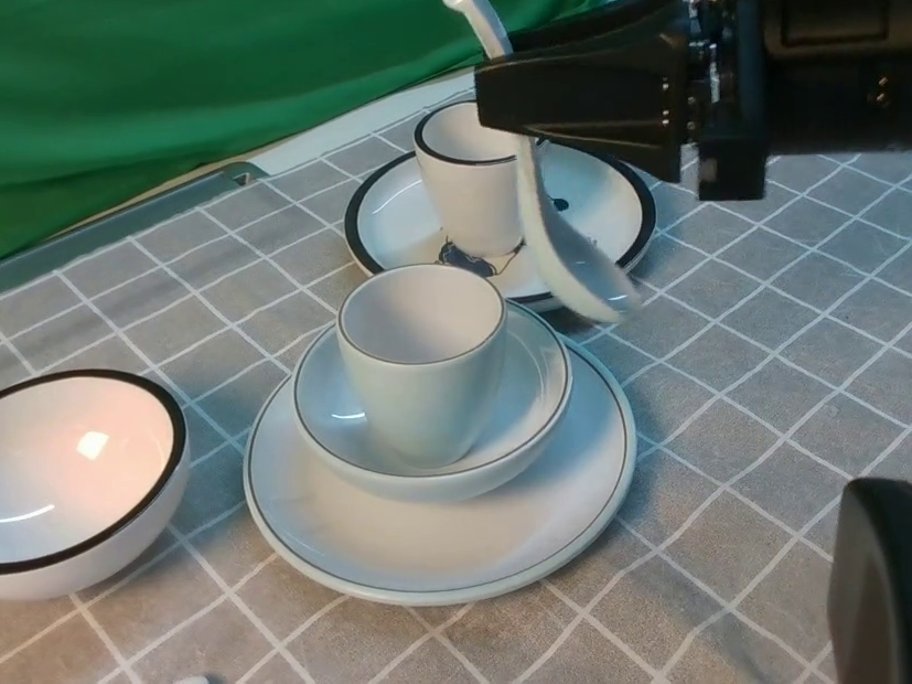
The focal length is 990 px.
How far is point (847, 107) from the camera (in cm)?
30.8
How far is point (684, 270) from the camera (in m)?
0.599
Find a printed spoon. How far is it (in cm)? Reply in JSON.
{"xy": [577, 282], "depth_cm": 35.7}
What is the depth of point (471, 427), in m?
0.435
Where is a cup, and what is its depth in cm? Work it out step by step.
Pixel: (420, 323)
Edge pixels: (344, 364), (502, 368)
Size in the image = √((502 - 344)² + (368 - 364)²) = 158 px
Actual size ≈ 6.7 cm
Distance from the camera = focal length × actual size / size in the image = 990 × 6.7 / 158 = 42.0 cm
